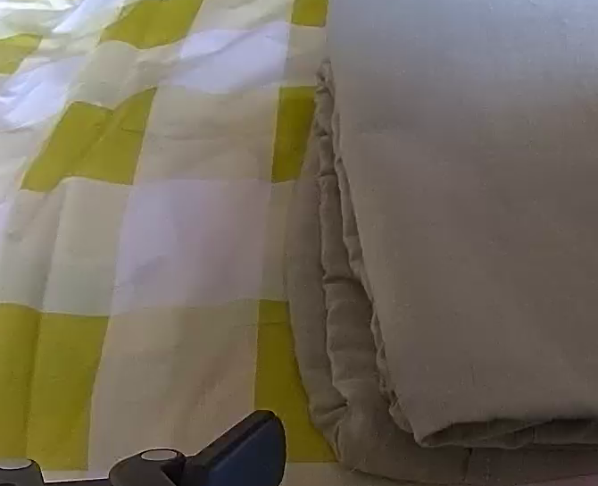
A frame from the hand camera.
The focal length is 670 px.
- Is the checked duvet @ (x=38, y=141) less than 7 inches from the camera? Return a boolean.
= False
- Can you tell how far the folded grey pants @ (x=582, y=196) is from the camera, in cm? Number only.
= 18
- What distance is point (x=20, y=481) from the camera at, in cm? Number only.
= 9
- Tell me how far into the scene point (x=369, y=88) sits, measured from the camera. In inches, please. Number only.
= 8
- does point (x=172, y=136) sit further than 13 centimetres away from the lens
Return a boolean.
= True
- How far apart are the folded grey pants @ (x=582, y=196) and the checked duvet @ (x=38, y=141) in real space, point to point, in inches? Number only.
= 9
